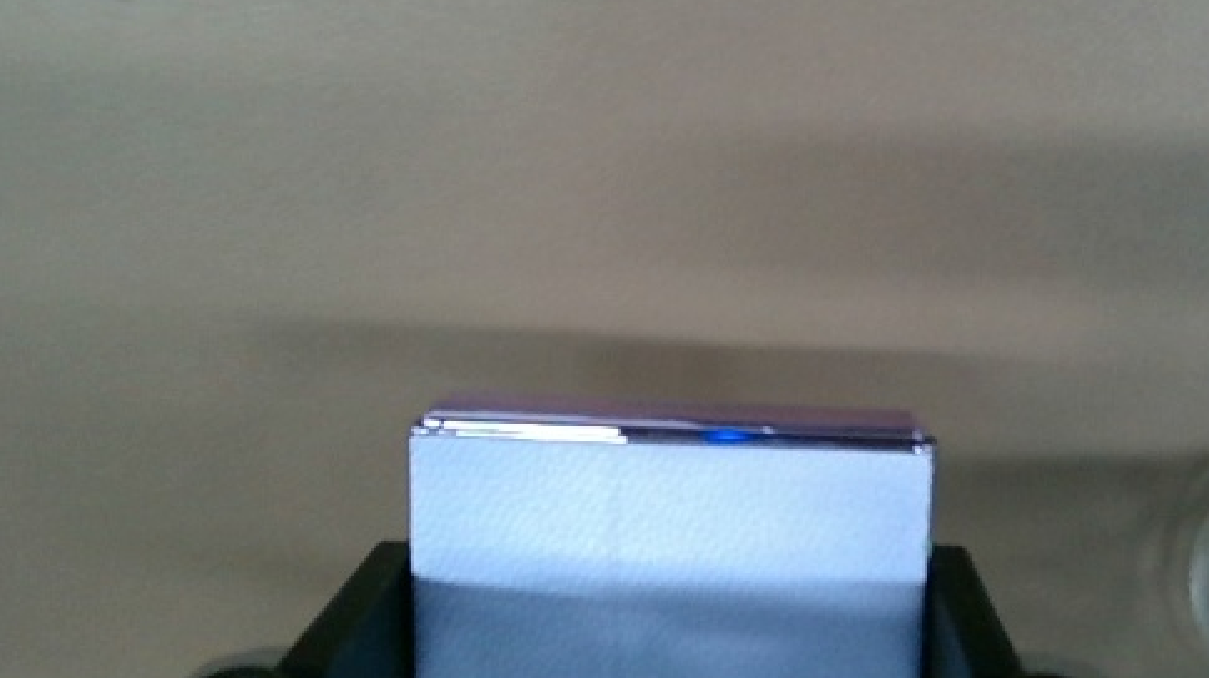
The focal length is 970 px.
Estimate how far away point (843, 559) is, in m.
0.13
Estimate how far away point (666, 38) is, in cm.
19.5
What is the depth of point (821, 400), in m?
0.21
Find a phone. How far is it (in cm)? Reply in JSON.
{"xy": [669, 594], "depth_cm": 13.3}
